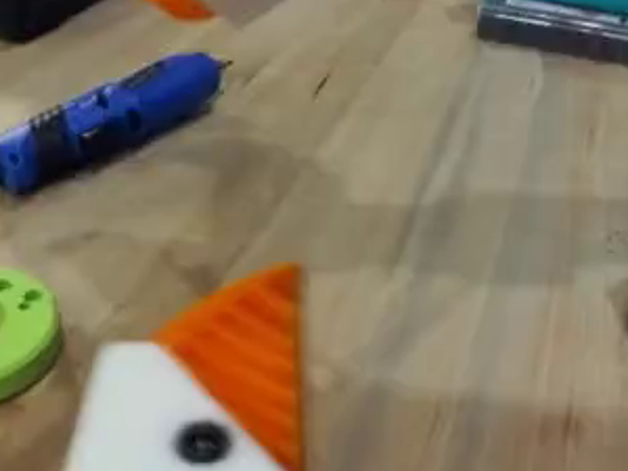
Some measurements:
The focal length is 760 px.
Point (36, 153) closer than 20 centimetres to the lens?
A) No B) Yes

A

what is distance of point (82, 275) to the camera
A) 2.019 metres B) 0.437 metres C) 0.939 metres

B

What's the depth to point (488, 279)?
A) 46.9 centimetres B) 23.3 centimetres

A

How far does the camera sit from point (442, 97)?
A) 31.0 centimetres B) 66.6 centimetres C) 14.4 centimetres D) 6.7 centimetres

B

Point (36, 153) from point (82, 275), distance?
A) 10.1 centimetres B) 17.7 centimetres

A

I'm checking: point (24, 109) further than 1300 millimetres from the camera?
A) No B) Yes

A

